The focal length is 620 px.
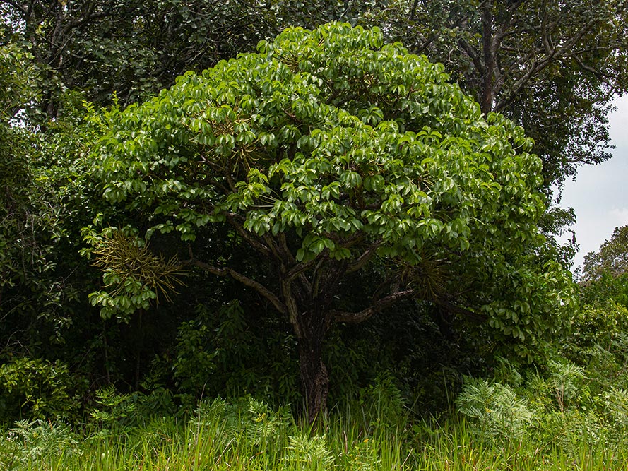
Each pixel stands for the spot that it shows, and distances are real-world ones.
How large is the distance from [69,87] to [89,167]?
12.5 feet

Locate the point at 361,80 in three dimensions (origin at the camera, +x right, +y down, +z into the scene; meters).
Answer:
(0.46, -1.53, 6.05)

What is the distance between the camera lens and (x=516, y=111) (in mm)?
12821

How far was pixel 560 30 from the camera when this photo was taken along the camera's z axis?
39.1ft

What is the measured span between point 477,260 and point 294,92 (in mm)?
2899

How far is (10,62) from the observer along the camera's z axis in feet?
21.1

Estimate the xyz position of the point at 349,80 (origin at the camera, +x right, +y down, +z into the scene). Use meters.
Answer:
(0.35, -1.53, 6.08)

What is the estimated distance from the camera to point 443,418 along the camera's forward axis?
23.1 feet

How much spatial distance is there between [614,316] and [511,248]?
4.04 meters

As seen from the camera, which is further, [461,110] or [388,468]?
[461,110]

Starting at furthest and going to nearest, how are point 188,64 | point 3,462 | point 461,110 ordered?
point 188,64 > point 461,110 > point 3,462

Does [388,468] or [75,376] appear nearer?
[388,468]

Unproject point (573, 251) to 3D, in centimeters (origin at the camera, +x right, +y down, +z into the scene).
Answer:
(420, 25, 993)

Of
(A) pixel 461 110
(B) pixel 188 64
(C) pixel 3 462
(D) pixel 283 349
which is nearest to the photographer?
(C) pixel 3 462

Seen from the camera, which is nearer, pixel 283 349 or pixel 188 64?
pixel 283 349

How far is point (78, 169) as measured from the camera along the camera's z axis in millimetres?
7009

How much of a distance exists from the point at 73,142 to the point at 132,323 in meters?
2.32

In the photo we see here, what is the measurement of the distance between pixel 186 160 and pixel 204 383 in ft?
8.64

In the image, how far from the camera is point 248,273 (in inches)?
333

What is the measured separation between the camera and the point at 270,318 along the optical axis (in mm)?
8446

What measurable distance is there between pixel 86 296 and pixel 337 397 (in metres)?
3.22

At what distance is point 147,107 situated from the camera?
19.1 feet

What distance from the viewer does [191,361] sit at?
7.05 m
